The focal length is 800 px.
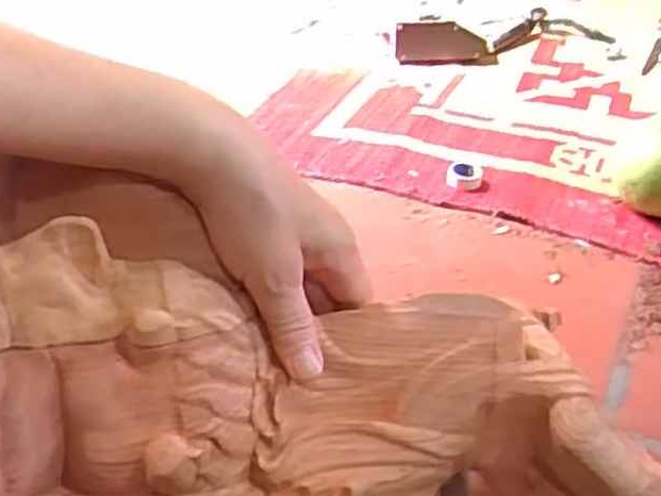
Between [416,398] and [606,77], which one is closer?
[416,398]

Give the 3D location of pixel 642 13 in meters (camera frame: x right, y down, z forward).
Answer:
(0.646, -0.487, 1.688)

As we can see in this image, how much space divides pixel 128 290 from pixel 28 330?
0.150 feet

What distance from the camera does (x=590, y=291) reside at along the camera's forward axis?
926mm

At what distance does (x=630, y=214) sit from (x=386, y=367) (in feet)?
2.465

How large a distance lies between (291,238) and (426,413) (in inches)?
4.29

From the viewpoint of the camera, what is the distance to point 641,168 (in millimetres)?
1007

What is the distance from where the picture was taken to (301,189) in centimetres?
35.9

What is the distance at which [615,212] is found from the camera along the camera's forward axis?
3.424 ft

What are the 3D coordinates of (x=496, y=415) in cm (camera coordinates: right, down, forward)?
(7.9, 8.0, 38.5)

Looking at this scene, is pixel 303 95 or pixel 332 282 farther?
pixel 303 95

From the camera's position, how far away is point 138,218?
364 millimetres

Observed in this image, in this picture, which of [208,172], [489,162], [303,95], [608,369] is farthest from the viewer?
[303,95]

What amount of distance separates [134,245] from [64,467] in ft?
0.340

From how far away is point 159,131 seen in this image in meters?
0.318

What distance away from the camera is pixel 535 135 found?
4.080 feet

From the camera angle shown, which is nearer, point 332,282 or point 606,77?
point 332,282

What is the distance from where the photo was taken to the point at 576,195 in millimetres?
1091

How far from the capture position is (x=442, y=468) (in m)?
0.383

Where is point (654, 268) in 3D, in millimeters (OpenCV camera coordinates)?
(380, 24, 958)

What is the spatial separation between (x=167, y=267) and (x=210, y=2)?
1587mm

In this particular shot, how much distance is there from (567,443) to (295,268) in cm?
14.8

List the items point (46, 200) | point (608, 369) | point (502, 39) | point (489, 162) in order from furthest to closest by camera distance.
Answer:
point (502, 39) → point (489, 162) → point (608, 369) → point (46, 200)
